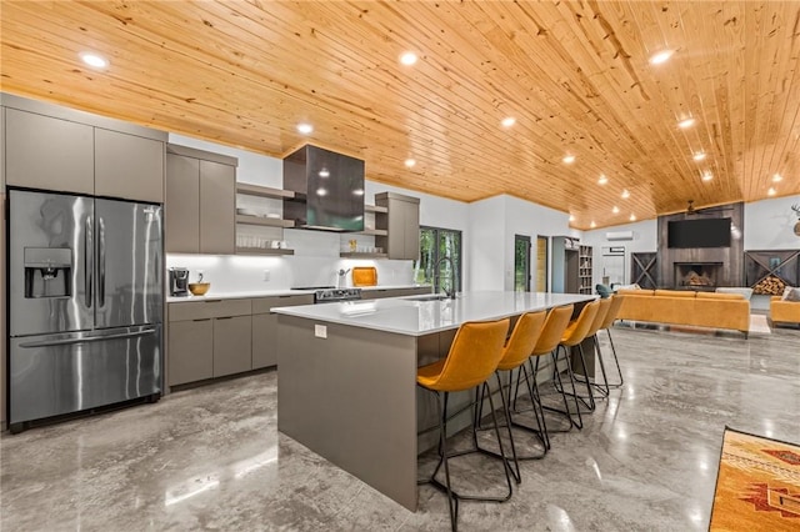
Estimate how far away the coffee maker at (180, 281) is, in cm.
408.2
